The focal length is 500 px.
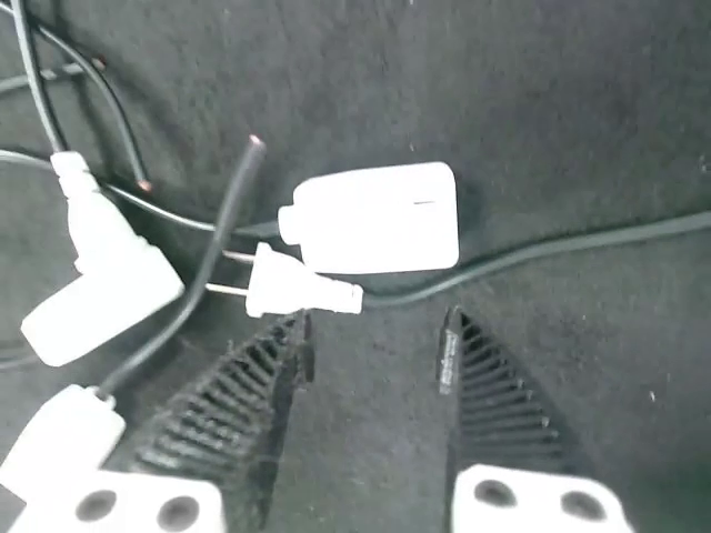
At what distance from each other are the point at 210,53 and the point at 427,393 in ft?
0.45

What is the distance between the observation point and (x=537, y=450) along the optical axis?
3.43 inches

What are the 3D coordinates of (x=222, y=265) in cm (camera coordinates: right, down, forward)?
(-4.6, 0.2, 18.4)

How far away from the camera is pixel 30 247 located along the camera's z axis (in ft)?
0.64

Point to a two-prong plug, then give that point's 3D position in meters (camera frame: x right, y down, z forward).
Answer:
(292, 293), at (-0.019, 0.012, 0.170)

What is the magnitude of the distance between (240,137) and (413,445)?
0.13 metres

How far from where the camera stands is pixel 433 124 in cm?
15.9

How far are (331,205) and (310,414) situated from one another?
0.09m

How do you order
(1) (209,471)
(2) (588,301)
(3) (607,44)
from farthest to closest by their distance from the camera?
1. (2) (588,301)
2. (3) (607,44)
3. (1) (209,471)

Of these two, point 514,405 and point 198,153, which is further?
point 198,153

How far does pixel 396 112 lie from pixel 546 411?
0.10m

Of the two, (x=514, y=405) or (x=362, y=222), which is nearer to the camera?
(x=514, y=405)

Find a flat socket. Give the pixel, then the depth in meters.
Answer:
[372, 219], 0.151 meters

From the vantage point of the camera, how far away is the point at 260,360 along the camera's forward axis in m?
0.11

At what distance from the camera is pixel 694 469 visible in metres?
0.17

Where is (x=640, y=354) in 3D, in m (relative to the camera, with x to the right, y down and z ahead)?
(0.096, 0.032, 0.168)

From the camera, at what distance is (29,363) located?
21.0 centimetres

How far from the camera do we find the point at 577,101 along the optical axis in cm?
15.1

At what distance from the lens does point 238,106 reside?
6.59 inches
